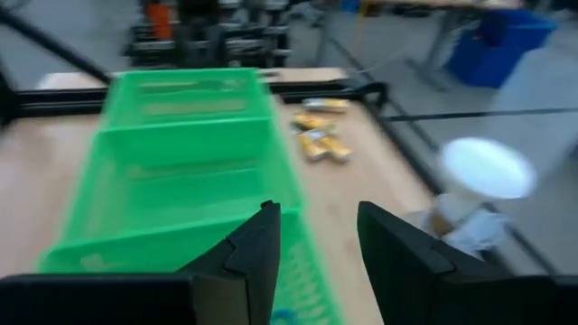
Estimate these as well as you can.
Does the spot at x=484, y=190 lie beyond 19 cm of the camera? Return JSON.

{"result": true}

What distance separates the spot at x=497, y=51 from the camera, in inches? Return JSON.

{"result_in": 98.5}

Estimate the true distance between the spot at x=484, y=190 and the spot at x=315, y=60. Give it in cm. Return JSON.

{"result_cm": 244.0}

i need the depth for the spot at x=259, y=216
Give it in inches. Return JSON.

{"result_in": 3.6}

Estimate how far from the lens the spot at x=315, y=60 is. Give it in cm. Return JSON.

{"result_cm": 255.5}

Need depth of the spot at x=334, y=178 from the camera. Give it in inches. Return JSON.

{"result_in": 20.1}

